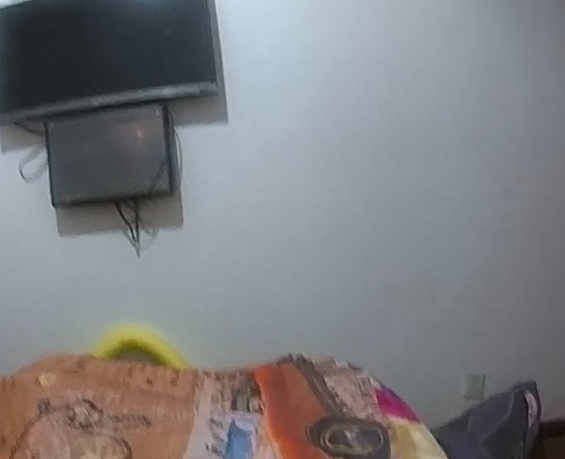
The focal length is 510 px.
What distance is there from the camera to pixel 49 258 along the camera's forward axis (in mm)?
1569

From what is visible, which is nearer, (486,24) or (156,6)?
(156,6)

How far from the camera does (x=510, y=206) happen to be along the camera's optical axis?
1.738 meters

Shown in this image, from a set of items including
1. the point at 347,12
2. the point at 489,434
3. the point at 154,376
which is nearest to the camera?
the point at 154,376

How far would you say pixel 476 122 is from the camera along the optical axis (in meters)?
1.712

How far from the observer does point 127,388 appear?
0.899 metres

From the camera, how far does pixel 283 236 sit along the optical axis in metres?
1.652

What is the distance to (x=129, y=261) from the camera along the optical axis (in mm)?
1602

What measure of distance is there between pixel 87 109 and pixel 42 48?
26.9cm

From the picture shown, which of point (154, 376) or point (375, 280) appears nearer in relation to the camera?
point (154, 376)

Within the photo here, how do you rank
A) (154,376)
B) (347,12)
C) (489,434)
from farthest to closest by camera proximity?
(347,12) → (489,434) → (154,376)

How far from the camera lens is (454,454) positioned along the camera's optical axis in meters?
1.454

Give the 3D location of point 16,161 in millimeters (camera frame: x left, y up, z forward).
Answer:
(862, 263, 1549)

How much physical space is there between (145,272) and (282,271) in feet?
1.446

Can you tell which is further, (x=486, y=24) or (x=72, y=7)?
(x=486, y=24)

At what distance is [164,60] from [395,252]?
95.3cm

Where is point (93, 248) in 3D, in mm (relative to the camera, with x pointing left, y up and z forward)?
(606, -51, 1587)

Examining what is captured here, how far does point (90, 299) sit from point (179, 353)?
34.9 cm

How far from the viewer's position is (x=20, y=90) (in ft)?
4.841

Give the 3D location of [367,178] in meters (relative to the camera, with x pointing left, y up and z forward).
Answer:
(-0.281, 0.174, 1.676)

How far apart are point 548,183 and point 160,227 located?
1414 mm

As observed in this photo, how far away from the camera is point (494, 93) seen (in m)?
1.718

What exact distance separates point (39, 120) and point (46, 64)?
0.646 feet
